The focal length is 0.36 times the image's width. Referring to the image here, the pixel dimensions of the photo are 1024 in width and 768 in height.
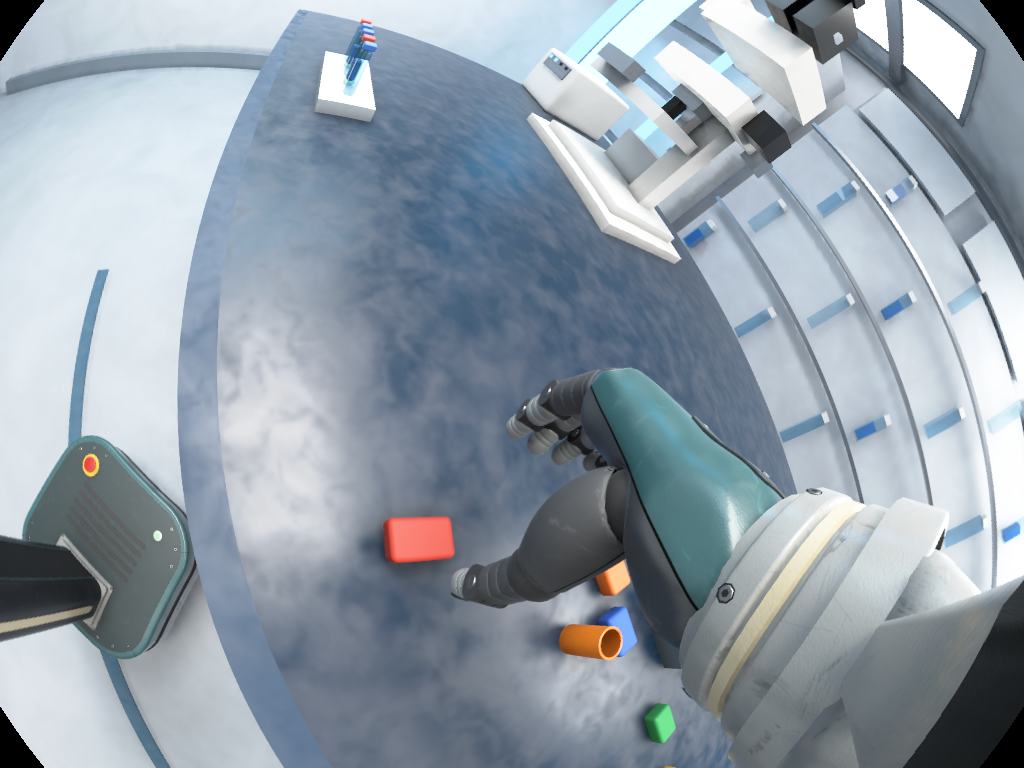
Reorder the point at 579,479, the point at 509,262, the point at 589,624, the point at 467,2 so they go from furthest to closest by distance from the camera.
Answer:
the point at 467,2, the point at 509,262, the point at 589,624, the point at 579,479

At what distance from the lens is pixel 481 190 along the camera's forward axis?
1.793ft

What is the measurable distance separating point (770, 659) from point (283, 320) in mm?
352

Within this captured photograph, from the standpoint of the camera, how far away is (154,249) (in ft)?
2.539

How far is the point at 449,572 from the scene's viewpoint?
268mm

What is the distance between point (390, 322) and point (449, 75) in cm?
93.8

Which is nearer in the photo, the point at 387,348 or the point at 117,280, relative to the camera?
the point at 387,348

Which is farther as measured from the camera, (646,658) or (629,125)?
(629,125)

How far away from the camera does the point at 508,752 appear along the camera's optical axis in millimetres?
205

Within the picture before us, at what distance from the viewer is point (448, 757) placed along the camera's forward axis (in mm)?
181

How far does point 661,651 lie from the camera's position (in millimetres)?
345

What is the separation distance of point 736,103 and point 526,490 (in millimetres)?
878

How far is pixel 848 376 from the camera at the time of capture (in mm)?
1515

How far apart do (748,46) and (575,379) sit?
3.233 feet

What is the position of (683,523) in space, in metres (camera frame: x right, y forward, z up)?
(0.037, 0.069, -0.030)

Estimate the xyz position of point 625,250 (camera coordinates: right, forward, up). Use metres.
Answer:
(0.269, 0.798, 0.317)

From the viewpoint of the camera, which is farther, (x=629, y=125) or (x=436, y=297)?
(x=629, y=125)

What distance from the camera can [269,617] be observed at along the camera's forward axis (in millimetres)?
174

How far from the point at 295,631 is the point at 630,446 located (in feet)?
0.829

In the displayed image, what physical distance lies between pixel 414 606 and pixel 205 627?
34.15 inches

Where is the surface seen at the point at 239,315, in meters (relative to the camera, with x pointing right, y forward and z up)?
(-0.233, 0.248, 0.059)

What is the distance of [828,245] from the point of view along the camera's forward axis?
1.513 m

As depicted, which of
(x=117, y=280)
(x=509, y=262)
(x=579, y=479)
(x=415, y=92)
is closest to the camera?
(x=579, y=479)
